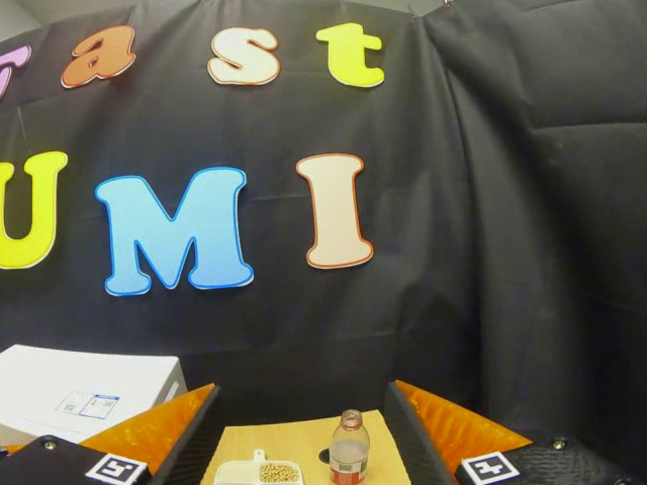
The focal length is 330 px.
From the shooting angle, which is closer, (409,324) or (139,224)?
(139,224)

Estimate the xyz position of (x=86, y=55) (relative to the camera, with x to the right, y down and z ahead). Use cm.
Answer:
(-55.3, -52.5, 47.6)

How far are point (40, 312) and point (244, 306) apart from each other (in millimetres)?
470

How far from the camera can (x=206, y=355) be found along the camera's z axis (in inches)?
23.20

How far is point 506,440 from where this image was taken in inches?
3.11

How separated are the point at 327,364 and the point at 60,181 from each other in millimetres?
731

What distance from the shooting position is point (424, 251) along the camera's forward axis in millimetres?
647

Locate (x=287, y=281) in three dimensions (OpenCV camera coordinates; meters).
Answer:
(-0.071, 0.088, 0.632)

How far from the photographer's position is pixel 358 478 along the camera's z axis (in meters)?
0.365

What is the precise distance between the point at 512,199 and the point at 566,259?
0.490ft

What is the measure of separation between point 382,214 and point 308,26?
0.579 meters

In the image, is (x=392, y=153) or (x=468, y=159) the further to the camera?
(x=392, y=153)

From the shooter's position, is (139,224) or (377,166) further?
(377,166)

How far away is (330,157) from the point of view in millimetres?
643

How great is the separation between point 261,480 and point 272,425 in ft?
0.574

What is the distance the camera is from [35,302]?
1.537 ft

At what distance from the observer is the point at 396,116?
66.3 cm

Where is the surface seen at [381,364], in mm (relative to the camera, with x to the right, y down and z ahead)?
(135, 310, 668)

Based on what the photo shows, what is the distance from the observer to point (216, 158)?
59.2cm

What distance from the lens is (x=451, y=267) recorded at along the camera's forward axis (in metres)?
0.619

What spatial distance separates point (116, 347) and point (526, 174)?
33.92 inches
